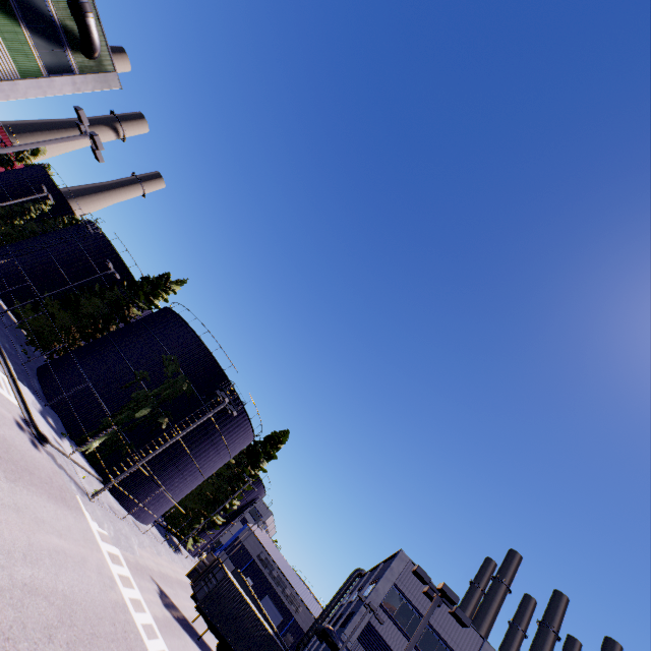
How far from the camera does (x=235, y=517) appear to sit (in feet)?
156

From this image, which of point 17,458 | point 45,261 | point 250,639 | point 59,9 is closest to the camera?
point 17,458

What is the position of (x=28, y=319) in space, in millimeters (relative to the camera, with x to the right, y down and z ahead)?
(-27912, -527, 30641)

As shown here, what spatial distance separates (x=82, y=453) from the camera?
2486 cm

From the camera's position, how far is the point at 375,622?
25.3m

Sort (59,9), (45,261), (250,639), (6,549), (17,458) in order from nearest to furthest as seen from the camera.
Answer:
1. (6,549)
2. (17,458)
3. (59,9)
4. (250,639)
5. (45,261)

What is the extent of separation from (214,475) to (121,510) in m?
16.0

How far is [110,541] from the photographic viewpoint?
19.5 m

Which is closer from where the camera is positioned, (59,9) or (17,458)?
(17,458)

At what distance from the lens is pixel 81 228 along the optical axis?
136ft

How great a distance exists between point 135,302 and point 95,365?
454 inches

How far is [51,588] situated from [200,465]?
20209 mm

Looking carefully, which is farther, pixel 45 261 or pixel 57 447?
pixel 45 261

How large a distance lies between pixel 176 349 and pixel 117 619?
19808mm

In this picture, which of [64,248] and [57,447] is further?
[64,248]

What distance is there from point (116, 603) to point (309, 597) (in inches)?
2717

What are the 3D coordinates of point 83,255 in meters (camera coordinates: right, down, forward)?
(-28.97, -8.36, 39.03)

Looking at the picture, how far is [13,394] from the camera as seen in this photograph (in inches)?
793

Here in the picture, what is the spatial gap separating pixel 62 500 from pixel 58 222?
45851mm

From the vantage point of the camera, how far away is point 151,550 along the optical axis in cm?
2673

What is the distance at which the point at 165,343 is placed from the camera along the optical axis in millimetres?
30375

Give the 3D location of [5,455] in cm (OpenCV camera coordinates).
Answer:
(-1407, 571, 1432)

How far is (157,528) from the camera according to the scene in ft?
112
